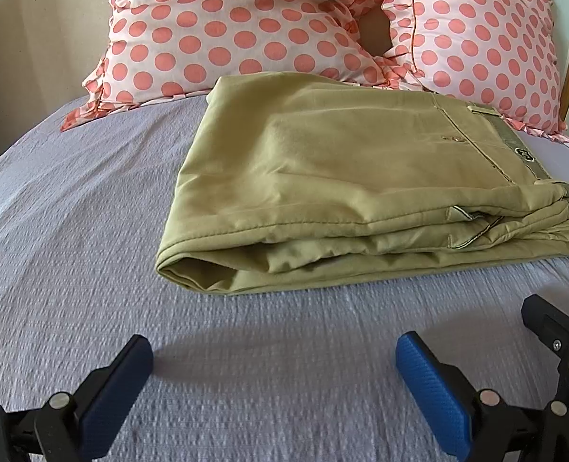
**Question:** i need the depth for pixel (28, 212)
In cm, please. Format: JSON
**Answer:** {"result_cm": 17.7}

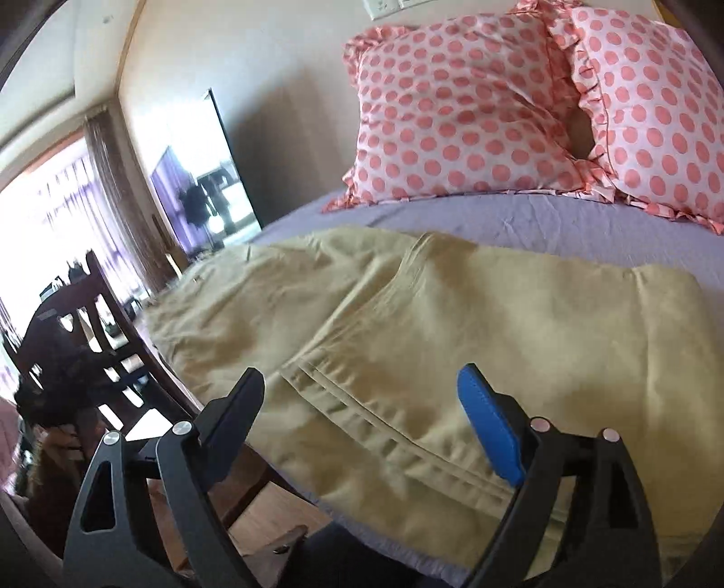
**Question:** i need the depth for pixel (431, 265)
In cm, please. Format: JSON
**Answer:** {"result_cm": 24.4}

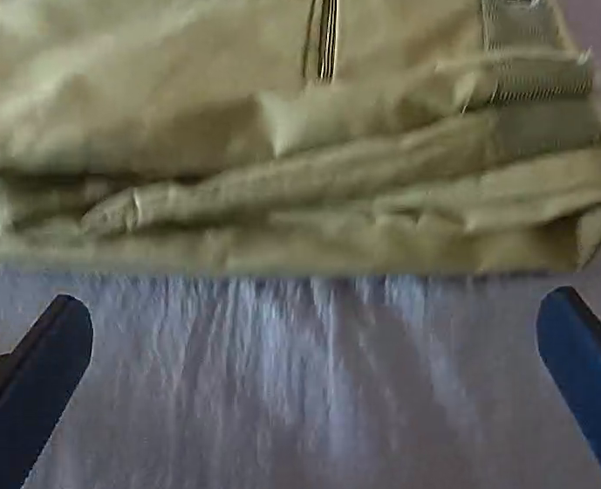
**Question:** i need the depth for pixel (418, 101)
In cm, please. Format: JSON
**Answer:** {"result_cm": 14.7}

